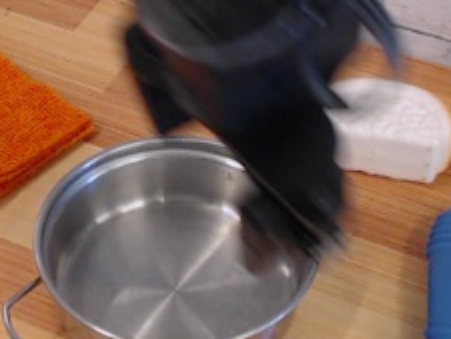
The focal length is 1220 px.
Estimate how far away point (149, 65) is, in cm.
35.0
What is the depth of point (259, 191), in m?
0.33
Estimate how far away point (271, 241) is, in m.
0.32
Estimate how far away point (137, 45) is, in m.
0.35
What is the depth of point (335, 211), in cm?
30.1
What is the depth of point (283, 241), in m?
0.33
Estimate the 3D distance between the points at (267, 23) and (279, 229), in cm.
6.6
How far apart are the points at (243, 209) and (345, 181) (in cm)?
2.8
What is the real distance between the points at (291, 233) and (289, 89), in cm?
3.9
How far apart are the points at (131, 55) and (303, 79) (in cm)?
5.7
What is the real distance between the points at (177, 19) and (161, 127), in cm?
11.3
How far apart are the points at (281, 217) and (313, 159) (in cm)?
1.9
